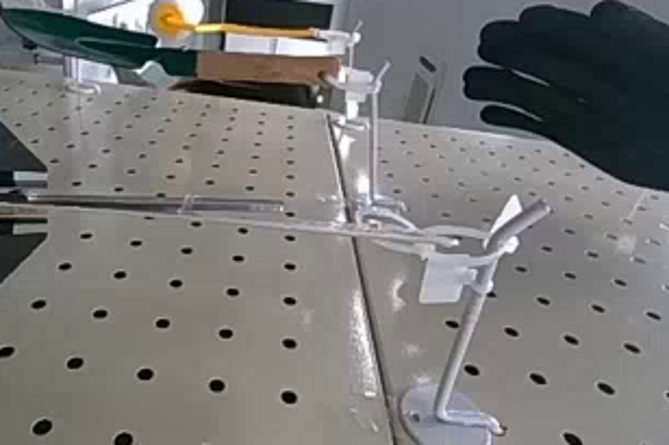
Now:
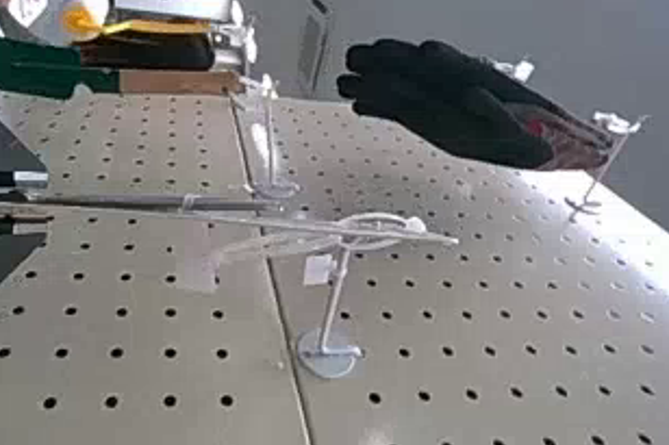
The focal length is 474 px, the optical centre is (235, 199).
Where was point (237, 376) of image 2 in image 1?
[308, 434]
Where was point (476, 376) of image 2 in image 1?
out of view
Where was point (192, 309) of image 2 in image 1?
[255, 332]
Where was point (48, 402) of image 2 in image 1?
[41, 426]
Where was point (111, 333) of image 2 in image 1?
[144, 347]
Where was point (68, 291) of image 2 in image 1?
[103, 291]
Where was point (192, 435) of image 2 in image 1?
out of view
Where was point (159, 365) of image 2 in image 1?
[199, 401]
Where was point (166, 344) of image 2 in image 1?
[213, 373]
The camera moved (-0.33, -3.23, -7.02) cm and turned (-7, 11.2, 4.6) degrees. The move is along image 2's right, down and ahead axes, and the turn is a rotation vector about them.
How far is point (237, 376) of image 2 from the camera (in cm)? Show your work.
In image 1: (308, 434)
Lens distortion: small
Corrected for the turn = (308, 434) rotated by (7, -11.2, -4.6) degrees = (229, 360)
Shift in y = 360 - 376 = -16 px
Pixels from centre = 360 - 199 = 161 px
Depth = (focal length * move down - pixels from centre * move ahead) / shift = (474 * (-3.23) - 161 * (-7.02)) / (-16) = (-1531.02 - (-1130.22)) / (-16) = -400.8 / (-16) = 25.1 cm
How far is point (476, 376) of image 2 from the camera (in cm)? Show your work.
In image 1: out of view, so can't triangulate
Estimated depth ≈ 27.5 cm
